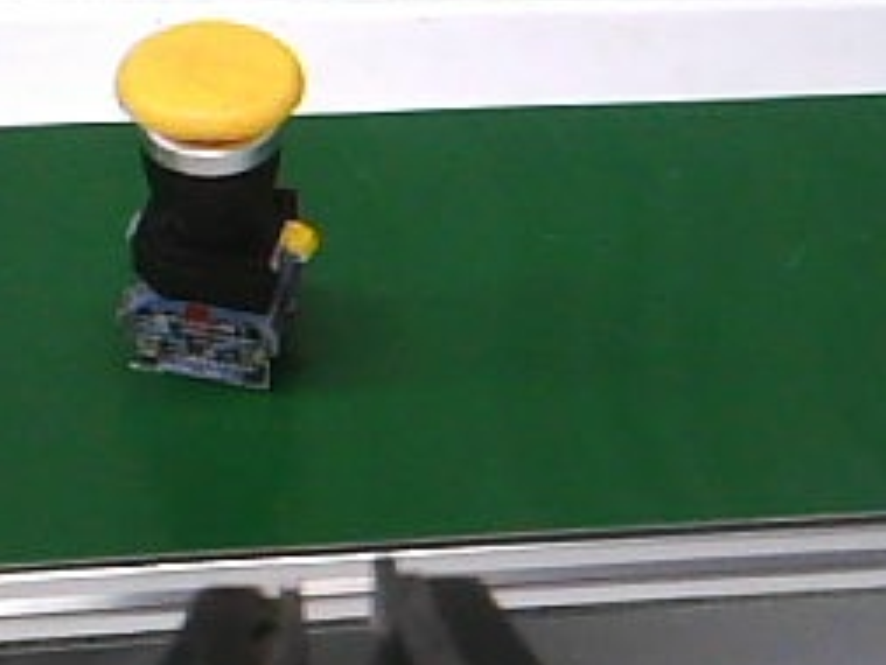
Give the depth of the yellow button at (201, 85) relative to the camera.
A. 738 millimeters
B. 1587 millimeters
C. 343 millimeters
C

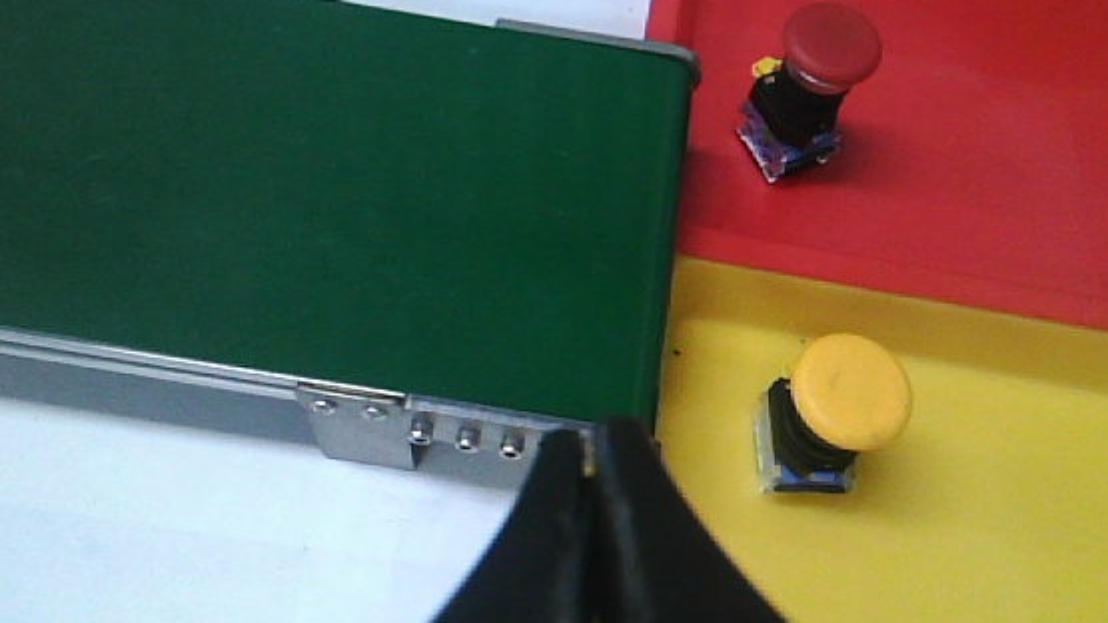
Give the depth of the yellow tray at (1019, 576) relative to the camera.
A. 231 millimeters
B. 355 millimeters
B

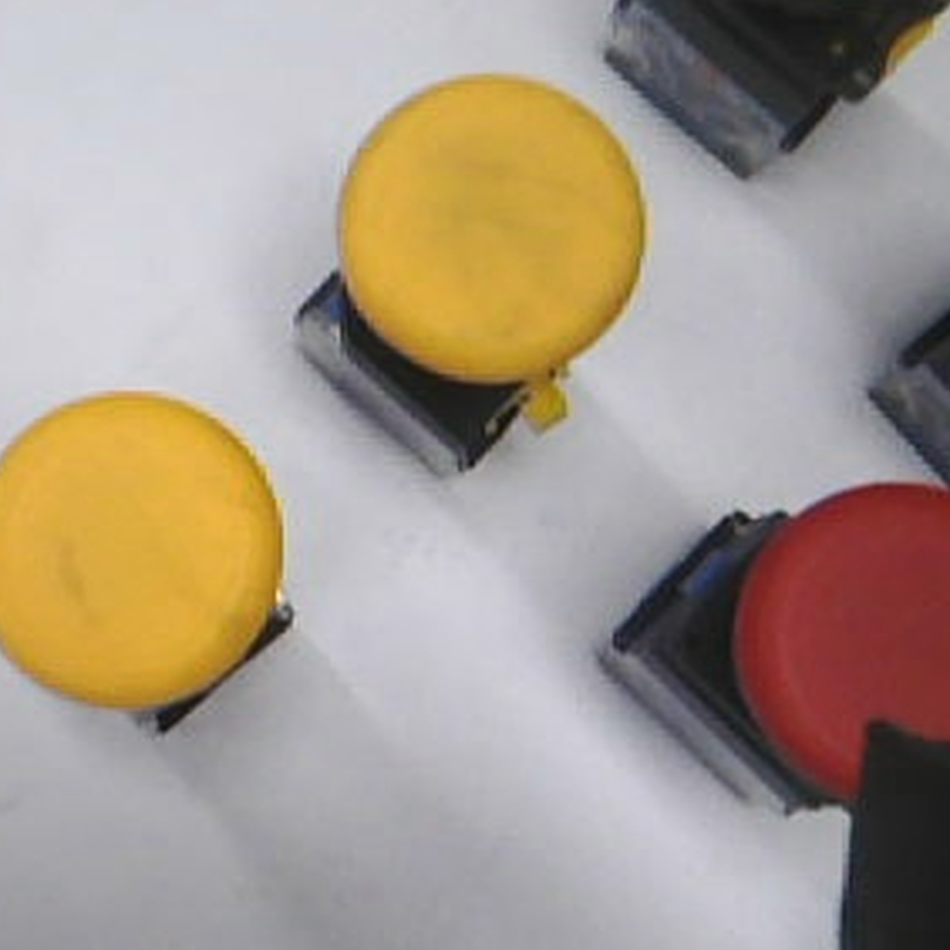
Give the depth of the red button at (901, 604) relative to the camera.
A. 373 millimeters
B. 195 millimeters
B

